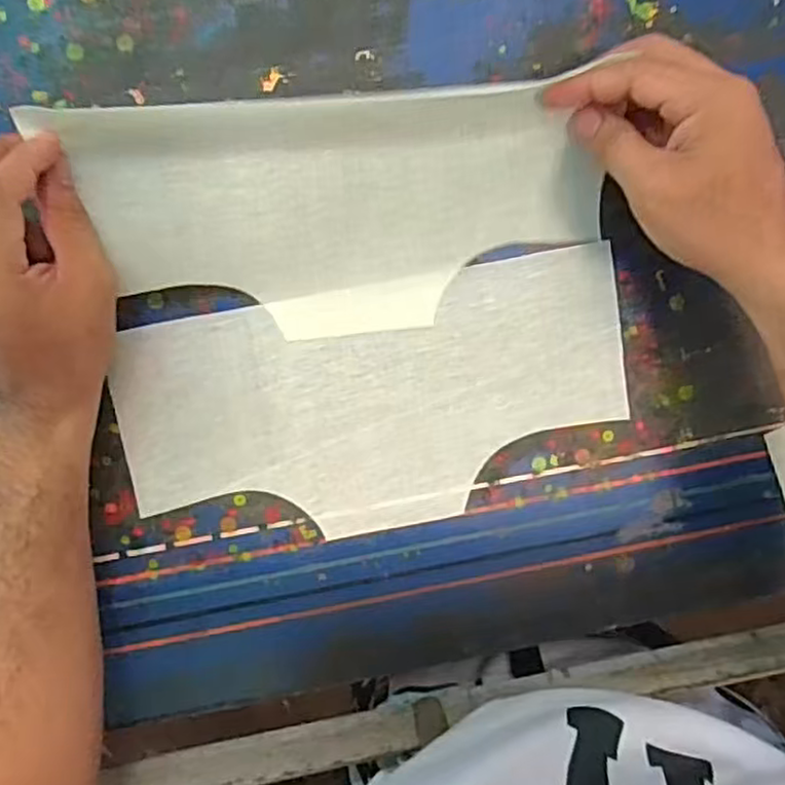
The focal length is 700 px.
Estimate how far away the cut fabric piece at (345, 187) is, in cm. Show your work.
Endpoints: (12, 108), (596, 64)
True size ≈ 32.8 cm
Apparent size = sqrt((596 - 12)^2 + (108 - 64)^2) = 586 px
Distance from the camera = focal length * true size / apparent size = 700 * 32.8 / 586 = 39.2 cm
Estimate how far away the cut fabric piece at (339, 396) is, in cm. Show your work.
Endpoints: (123, 452), (623, 357)
True size ≈ 31.3 cm
Apparent size = sqrt((623 - 123)^2 + (452 - 357)^2) = 509 px
Distance from the camera = focal length * true size / apparent size = 700 * 31.3 / 509 = 43.0 cm
